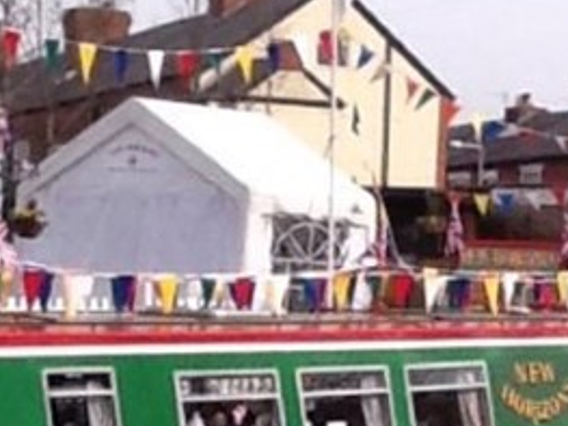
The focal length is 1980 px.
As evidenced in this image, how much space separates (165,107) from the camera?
24153 mm

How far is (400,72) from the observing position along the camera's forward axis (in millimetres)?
33230

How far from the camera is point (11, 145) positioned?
3127 cm

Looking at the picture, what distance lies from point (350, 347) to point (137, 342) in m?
2.18

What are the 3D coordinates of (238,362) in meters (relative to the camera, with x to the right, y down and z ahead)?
(-0.31, 1.03, 13.74)

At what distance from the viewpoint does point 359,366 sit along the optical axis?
48.2 feet

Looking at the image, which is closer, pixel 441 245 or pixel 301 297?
pixel 301 297

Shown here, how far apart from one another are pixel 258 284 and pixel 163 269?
354 inches

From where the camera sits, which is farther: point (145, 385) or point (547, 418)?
point (547, 418)

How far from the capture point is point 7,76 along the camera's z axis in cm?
3050

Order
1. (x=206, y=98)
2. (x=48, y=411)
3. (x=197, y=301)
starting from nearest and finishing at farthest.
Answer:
(x=48, y=411) → (x=197, y=301) → (x=206, y=98)

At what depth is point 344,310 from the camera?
51.4 feet

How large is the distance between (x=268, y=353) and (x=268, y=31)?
19.5 m

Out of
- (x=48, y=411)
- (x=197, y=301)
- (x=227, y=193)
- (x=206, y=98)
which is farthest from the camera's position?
(x=206, y=98)

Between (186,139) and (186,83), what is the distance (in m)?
8.13

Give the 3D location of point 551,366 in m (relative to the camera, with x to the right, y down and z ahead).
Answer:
(2.20, 1.26, 16.45)

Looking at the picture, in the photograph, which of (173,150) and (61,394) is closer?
(61,394)

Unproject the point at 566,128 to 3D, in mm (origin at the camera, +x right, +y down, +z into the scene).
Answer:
(7741, -2299, 55219)

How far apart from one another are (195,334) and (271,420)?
3.00ft

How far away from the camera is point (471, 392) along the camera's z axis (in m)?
15.6

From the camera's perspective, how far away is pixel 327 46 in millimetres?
17811

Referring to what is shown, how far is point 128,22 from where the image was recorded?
120 ft

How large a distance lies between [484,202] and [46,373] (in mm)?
14829
